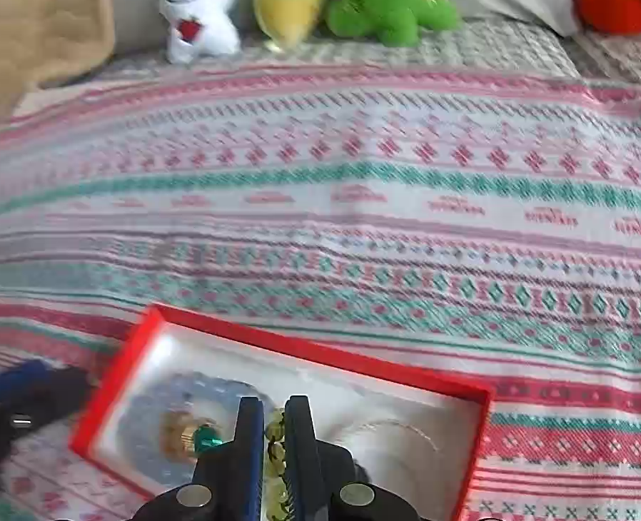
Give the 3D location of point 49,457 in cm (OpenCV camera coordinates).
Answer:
(-16.4, 11.8, 21.1)

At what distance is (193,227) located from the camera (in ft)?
1.044

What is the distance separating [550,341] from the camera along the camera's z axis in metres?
0.222

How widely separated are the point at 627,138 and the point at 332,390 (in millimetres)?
323

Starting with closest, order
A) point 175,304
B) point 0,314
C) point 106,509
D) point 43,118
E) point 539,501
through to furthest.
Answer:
point 539,501, point 106,509, point 175,304, point 0,314, point 43,118

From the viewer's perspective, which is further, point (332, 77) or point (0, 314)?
point (332, 77)

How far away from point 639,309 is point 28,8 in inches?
39.43

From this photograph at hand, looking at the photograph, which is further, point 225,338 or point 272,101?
point 272,101

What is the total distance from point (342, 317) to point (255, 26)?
0.486 m

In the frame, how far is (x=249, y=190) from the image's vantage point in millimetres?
351

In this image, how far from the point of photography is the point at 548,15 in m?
0.537

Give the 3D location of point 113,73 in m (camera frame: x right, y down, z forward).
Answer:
(-0.329, -0.315, 0.616)

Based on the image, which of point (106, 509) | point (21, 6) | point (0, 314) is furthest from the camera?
point (21, 6)

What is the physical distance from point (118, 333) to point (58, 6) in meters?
0.706

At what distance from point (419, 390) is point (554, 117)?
269 mm

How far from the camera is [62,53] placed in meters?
0.615

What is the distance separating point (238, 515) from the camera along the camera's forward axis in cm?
6.9

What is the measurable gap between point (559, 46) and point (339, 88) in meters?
0.410

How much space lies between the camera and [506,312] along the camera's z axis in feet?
0.798

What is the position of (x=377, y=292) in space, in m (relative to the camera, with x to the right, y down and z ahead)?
(0.033, 0.018, 0.257)

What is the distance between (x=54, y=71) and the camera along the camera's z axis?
1.786ft

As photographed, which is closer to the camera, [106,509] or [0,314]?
[106,509]

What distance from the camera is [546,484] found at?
17.5 cm
